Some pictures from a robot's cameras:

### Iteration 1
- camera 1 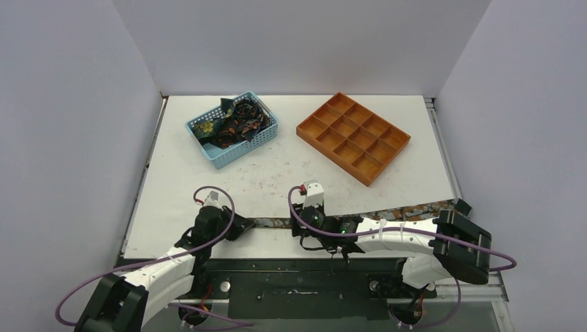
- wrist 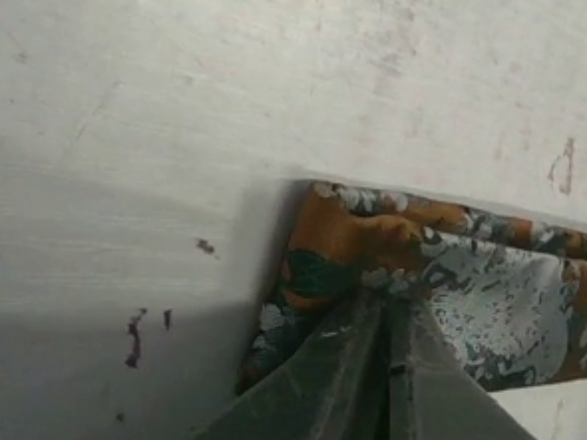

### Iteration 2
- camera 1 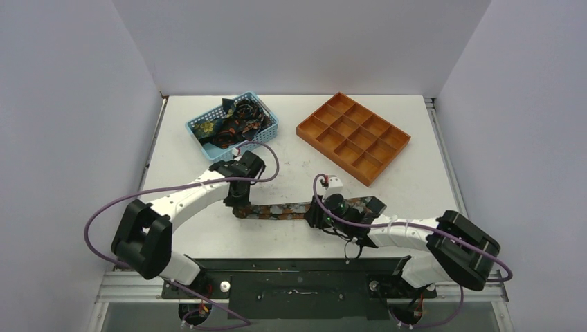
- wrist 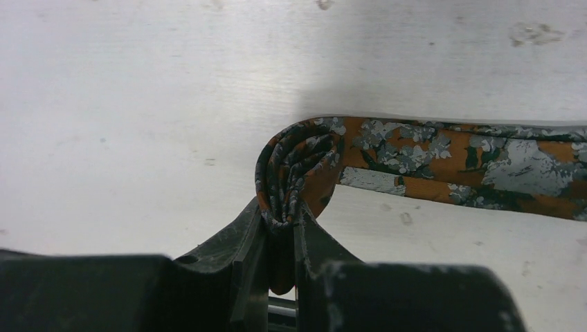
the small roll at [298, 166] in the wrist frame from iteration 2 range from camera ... 5.8 inches
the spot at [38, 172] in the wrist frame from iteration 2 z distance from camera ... 10.2 inches
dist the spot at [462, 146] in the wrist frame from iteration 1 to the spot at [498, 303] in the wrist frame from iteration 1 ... 1.5 inches
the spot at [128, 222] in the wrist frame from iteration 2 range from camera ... 10.5 inches
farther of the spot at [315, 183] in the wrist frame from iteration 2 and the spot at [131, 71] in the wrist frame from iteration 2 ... The spot at [131, 71] in the wrist frame from iteration 2
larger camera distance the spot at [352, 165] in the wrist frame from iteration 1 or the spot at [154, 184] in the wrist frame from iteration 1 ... The spot at [352, 165] in the wrist frame from iteration 1
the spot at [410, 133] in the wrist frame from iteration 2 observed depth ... 6.6 inches
